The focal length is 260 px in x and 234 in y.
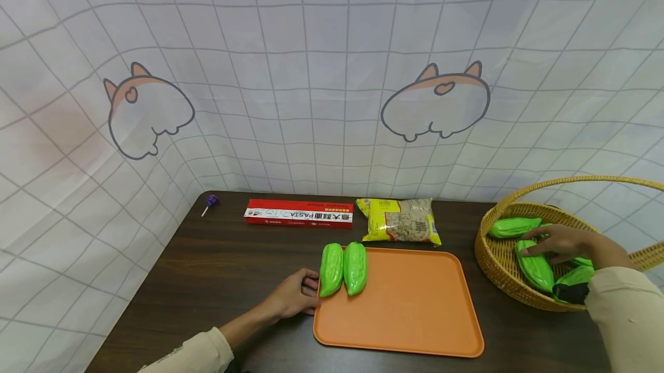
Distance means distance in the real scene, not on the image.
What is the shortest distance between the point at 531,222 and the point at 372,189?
1.250 ft

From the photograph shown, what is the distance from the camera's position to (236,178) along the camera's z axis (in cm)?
75.1

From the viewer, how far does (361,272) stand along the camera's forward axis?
525 mm

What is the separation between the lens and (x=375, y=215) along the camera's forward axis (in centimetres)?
63.0

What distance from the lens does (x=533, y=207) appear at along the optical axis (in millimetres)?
616

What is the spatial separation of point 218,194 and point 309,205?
0.31 meters

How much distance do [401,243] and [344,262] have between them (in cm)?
16.3

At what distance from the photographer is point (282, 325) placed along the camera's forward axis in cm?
49.1

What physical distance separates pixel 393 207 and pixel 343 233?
14.4 cm

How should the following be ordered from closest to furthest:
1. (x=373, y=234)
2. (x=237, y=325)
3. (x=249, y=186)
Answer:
(x=237, y=325)
(x=373, y=234)
(x=249, y=186)

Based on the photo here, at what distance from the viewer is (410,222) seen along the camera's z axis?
613 millimetres

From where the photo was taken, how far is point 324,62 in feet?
1.48

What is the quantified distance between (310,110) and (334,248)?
330 mm

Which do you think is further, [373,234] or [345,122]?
[373,234]

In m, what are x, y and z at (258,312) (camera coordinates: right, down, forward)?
(-0.120, 0.227, 0.418)

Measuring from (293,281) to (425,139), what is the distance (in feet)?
1.39

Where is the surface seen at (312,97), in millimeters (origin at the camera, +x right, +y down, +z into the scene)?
(-39, -194, 507)

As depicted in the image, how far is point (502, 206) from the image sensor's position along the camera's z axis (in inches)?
18.74

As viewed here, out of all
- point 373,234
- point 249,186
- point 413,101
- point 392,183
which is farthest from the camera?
point 249,186

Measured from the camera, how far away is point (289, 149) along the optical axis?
24.38 inches

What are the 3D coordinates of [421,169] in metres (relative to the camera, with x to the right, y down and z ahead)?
(0.223, -0.049, 0.647)

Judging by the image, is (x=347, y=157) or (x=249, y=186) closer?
(x=347, y=157)
